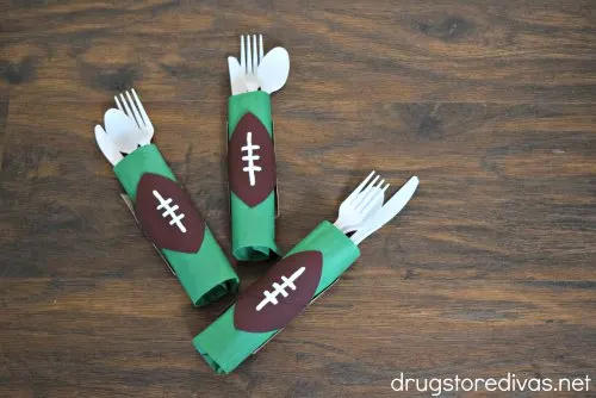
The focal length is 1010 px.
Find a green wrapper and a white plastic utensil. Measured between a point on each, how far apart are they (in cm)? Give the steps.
Green wrapper: pixel (264, 212), depth ≈ 98.6 cm
White plastic utensil: pixel (386, 211), depth ≈ 99.6 cm
Gap in the image plane ≈ 12.1 cm
Depth gap = 99.6 - 98.6 = 1.0 cm
Distance = √(gap in the image plane² + depth gap²) = √(12.1² + 1.0²) = 12.1 cm
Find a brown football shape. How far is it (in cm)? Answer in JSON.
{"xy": [250, 161], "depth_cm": 100.7}
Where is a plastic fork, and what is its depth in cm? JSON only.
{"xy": [360, 203], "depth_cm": 98.6}
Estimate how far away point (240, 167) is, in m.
1.01
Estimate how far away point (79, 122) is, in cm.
107.5
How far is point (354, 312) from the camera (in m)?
0.98
